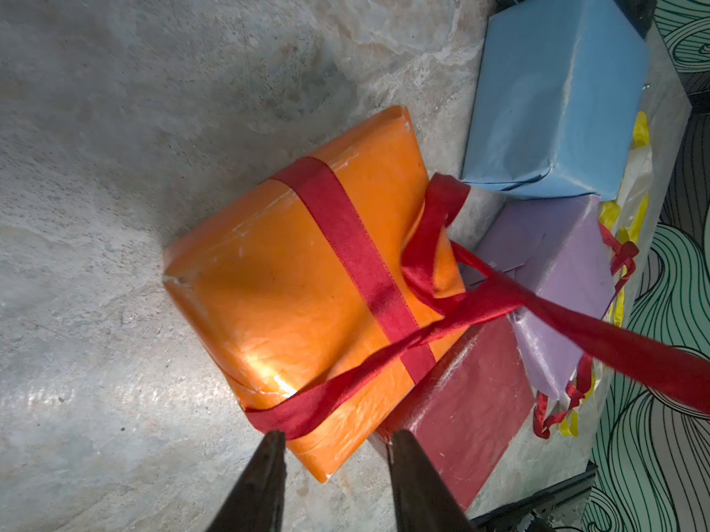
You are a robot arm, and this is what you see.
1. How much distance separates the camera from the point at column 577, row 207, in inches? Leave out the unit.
10.9
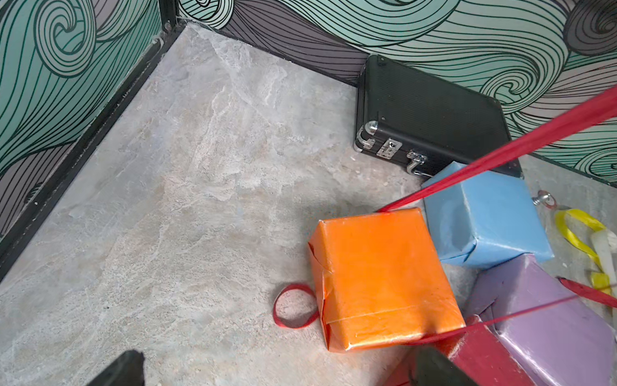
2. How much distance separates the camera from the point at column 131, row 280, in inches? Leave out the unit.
11.7
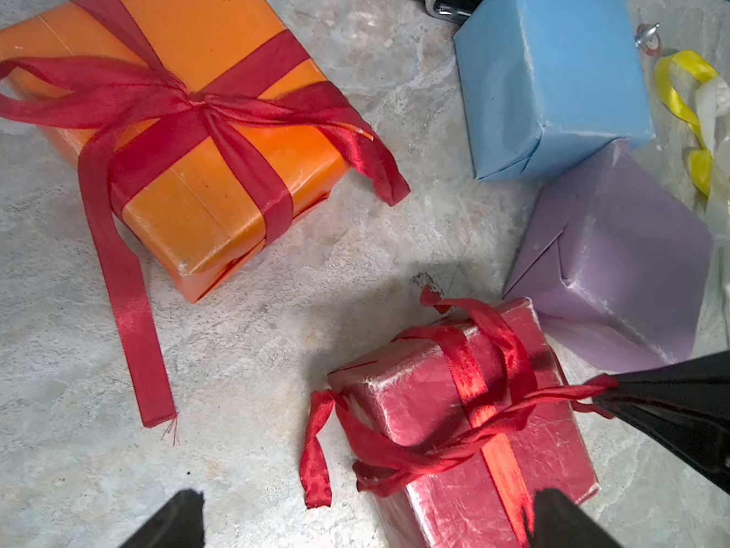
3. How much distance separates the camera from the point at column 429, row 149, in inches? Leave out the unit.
13.3
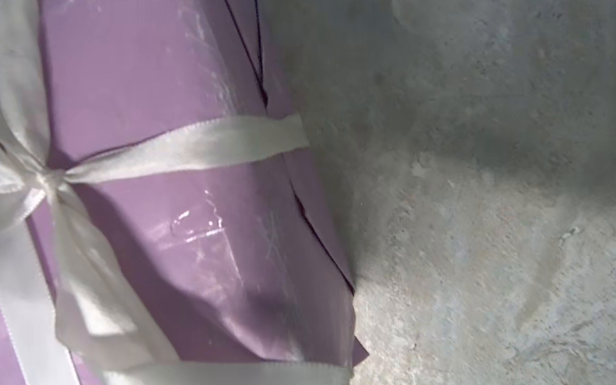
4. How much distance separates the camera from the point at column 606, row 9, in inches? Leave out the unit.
6.7
